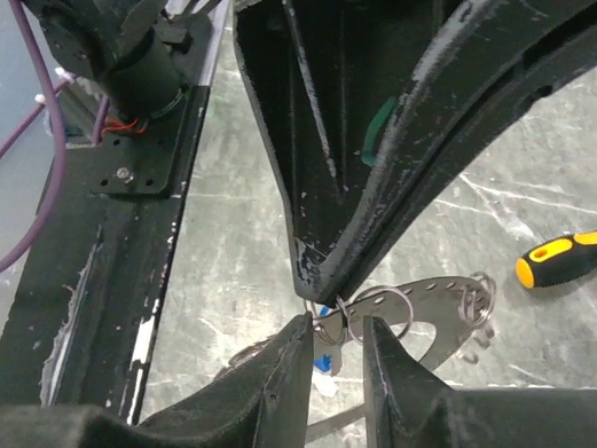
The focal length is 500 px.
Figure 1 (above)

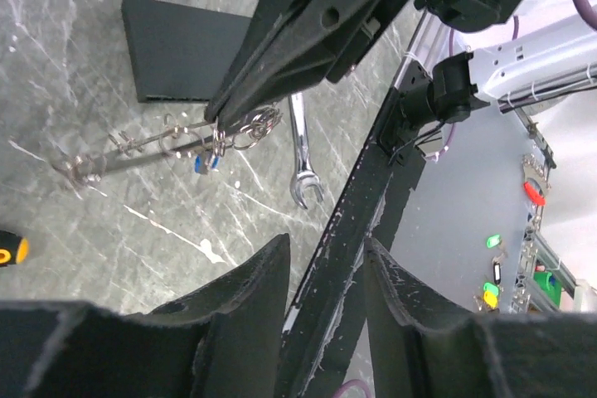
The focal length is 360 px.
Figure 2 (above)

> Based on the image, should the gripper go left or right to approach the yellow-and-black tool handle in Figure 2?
left
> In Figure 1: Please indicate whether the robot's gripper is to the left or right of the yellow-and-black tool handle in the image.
left
